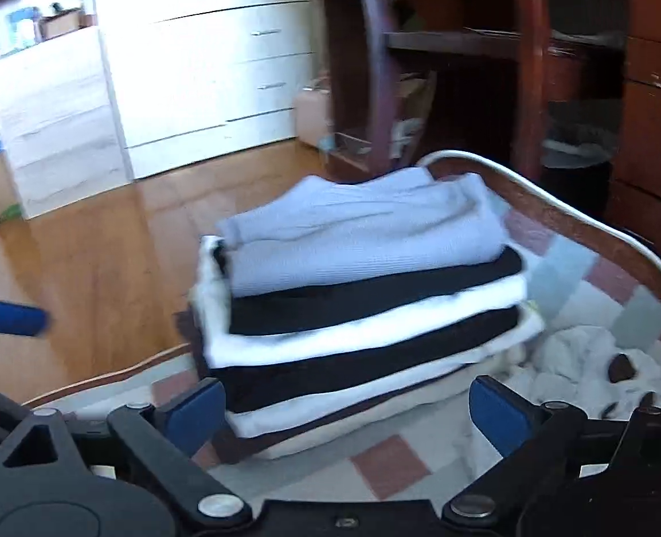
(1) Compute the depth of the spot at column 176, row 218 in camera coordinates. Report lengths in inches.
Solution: The depth is 44.7 in.
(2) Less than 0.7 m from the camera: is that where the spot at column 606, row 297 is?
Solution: yep
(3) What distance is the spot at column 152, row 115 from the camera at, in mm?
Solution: Looks like 1370 mm.
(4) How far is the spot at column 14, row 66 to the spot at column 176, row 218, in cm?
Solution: My estimate is 86.8 cm.
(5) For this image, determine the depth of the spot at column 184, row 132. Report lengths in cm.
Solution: Roughly 145.5 cm.
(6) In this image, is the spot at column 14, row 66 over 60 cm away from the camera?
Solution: yep
